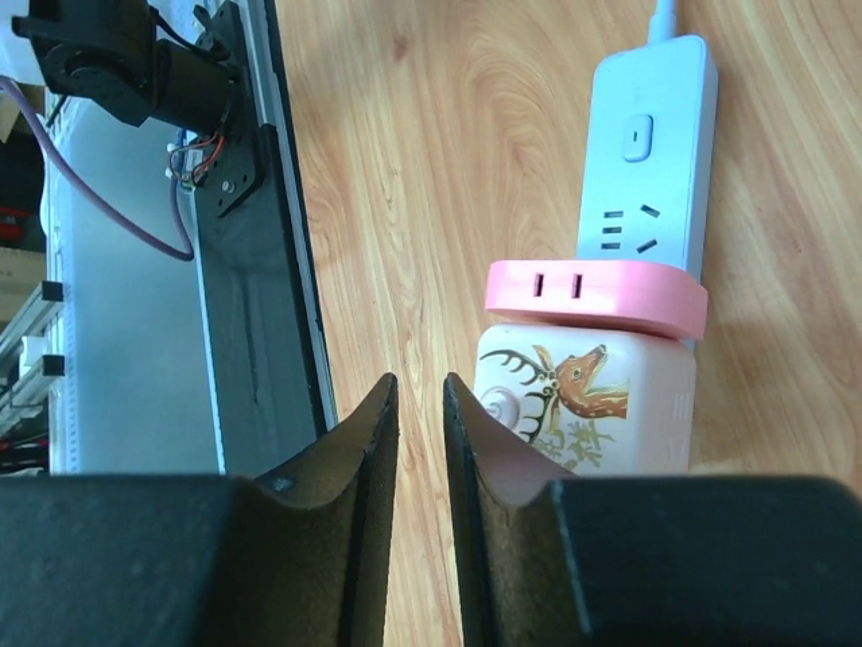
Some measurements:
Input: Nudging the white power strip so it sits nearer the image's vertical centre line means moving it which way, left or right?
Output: Left
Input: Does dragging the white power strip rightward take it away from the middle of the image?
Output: Yes
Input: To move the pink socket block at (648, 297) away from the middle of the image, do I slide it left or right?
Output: Right
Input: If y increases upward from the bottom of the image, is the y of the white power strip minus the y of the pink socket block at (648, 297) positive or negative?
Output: Positive
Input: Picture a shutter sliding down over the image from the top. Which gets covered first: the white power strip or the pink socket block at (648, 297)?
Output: The white power strip
